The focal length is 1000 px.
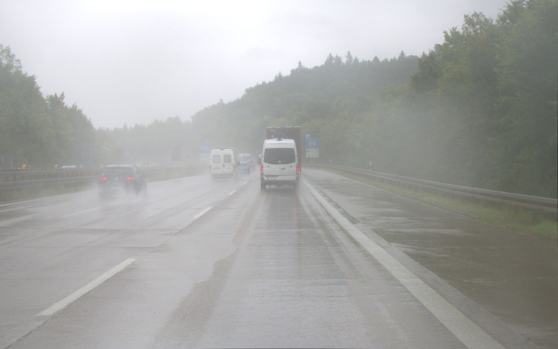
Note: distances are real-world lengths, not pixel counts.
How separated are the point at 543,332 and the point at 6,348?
15.1 ft

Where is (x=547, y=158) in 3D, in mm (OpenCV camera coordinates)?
(10285, -457, 37941)

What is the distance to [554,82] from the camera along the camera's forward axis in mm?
37147

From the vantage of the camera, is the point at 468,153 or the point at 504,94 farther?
the point at 468,153

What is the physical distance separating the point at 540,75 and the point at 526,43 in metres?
1.40

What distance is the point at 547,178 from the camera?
36835 millimetres

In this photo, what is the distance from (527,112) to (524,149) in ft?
16.5

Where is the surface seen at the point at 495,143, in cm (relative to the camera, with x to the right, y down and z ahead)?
(1131, -139, 5155)

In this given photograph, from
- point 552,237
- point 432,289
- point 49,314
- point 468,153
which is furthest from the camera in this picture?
point 468,153

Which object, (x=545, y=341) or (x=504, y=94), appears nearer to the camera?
(x=545, y=341)

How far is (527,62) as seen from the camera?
36874 mm

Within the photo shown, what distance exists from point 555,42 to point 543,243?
1763 cm

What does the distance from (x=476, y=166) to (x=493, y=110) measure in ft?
11.7

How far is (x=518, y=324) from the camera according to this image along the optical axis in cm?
934

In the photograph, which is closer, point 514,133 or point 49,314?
point 49,314

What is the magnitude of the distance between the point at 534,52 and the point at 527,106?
382cm

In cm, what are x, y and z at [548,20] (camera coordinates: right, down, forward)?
(1014, -559, 3717)

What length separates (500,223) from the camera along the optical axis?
25.3m

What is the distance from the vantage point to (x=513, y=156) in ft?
143

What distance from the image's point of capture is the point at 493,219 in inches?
1021

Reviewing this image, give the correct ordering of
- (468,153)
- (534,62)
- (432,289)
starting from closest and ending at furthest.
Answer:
(432,289) → (534,62) → (468,153)

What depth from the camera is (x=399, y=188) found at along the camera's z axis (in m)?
49.4

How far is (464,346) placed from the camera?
8.38 m
